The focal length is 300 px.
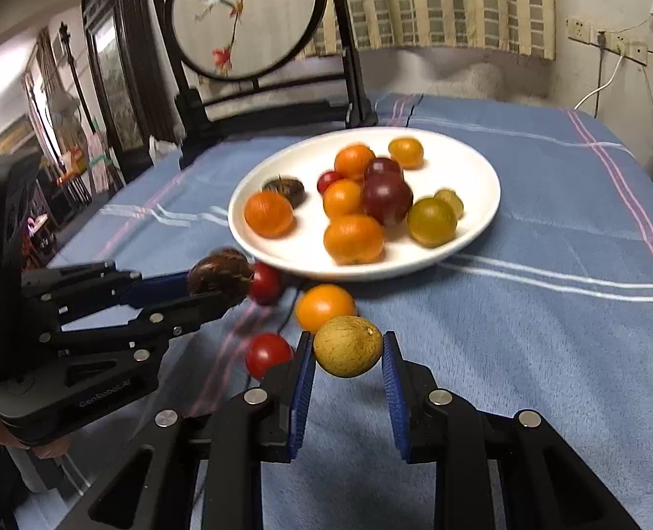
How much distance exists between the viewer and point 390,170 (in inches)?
10.38

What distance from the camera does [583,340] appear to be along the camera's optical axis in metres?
0.137

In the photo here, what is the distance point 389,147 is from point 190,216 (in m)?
0.260

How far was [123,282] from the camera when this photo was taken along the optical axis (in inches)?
5.93

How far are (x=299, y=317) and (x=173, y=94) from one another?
1779 millimetres

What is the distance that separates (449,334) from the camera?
0.562ft

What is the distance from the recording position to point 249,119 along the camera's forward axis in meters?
0.484

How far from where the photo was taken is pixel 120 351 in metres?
0.103

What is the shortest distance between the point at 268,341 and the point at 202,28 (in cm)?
144.0

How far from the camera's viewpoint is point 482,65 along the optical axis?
0.752 m

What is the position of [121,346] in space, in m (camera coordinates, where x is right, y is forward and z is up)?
(-0.091, 0.106, -0.035)

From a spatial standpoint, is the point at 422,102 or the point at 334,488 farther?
the point at 422,102

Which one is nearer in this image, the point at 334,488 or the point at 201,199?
the point at 334,488

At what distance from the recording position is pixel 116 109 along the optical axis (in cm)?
130.2

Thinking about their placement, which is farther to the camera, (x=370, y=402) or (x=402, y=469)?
(x=370, y=402)

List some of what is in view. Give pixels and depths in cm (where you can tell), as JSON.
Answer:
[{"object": "orange fruit", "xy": [326, 307], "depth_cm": 17.7}, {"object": "black-framed round embroidered screen", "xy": [245, 7]}, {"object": "white plate", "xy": [484, 177], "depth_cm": 24.6}, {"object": "tan round fruit", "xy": [347, 346], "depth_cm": 10.7}]

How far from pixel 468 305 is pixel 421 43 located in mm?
917

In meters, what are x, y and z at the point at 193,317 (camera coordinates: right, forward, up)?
(-0.069, 0.143, -0.027)
